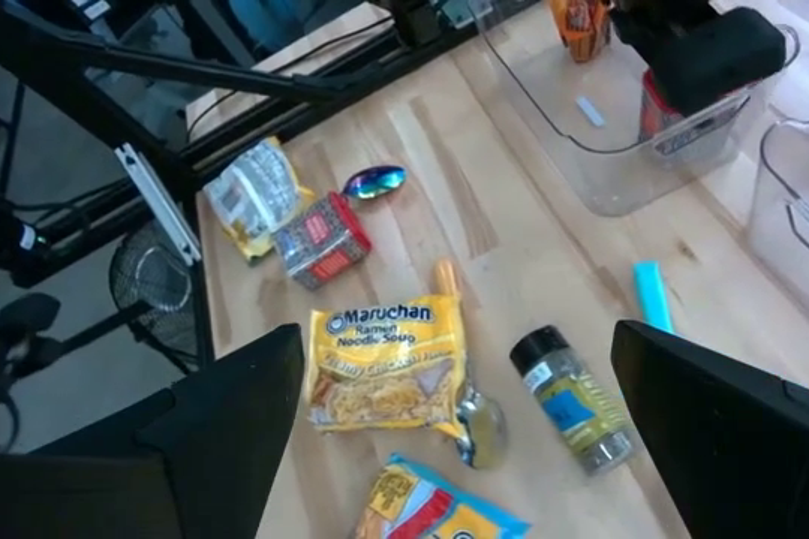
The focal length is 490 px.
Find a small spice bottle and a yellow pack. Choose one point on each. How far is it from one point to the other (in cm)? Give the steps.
Small spice bottle: pixel (588, 416), depth ≈ 32.8 cm
Yellow pack: pixel (388, 352), depth ≈ 40.6 cm
Gap across the image ≈ 14.3 cm
Depth gap = 40.6 - 32.8 = 7.8 cm
Total distance = √(gap across the image² + depth gap²) = √(14.3² + 7.8²) = 16.3 cm
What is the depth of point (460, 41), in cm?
60.1
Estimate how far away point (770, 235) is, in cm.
38.2
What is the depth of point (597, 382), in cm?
35.2
